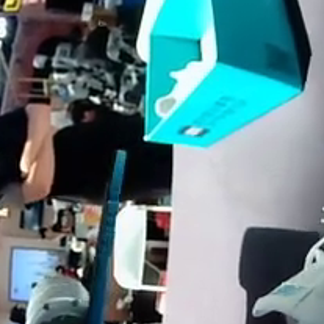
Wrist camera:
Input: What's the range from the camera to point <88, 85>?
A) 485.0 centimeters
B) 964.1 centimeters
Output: A
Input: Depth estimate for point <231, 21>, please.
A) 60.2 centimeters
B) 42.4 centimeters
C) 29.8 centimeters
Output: B
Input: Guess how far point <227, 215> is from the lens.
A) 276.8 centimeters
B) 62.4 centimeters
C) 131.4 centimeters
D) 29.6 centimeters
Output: B
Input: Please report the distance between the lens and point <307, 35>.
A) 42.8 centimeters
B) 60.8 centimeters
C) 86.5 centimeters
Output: A
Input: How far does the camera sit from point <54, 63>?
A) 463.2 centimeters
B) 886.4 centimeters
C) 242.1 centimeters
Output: A
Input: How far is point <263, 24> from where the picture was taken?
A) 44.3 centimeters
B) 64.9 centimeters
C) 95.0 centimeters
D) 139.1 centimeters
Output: A
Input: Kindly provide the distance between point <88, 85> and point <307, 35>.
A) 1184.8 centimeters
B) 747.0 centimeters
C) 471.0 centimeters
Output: C
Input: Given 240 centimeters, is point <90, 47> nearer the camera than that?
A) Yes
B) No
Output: B
